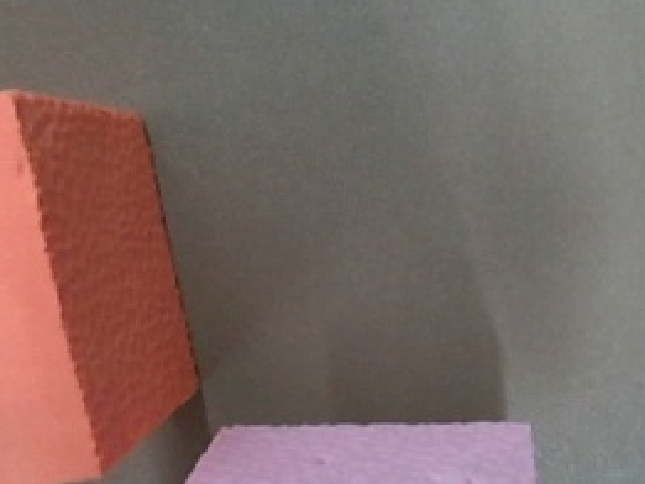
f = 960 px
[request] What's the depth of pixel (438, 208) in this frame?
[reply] roughly 19.8 cm
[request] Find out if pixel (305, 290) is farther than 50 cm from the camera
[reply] no
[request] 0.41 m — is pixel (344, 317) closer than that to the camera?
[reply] yes
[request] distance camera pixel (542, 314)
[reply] roughly 19.7 cm
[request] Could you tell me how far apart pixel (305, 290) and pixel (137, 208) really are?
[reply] roughly 3.8 cm
